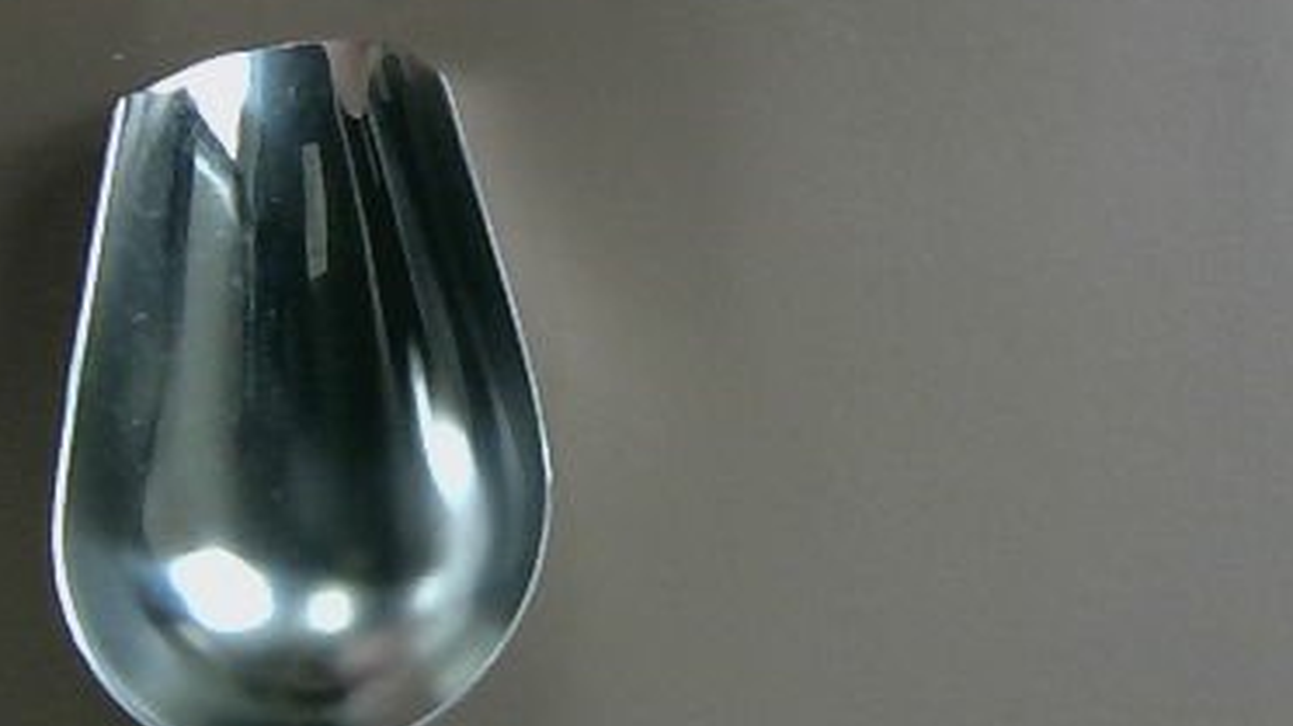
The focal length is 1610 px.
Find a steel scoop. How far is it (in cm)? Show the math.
Position in the image: (307, 453)
Endpoints: (53, 498), (545, 541)
Apparent size = √((545 − 53)² + (541 − 498)²) = 494 px
Actual size ≈ 9.7 cm
Depth = focal length × actual size / apparent size = 1610 × 9.7 / 494 = 31.6 cm
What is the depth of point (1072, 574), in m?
0.357
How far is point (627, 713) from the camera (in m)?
0.353
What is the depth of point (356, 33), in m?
0.355
